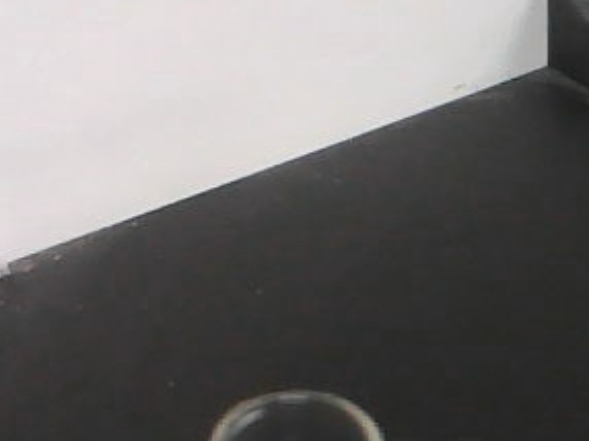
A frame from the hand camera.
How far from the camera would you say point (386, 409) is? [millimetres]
502

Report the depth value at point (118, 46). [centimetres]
63.3

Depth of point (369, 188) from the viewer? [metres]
0.670

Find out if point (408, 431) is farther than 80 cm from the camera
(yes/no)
no

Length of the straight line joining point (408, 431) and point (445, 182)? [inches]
8.6

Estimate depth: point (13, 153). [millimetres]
638

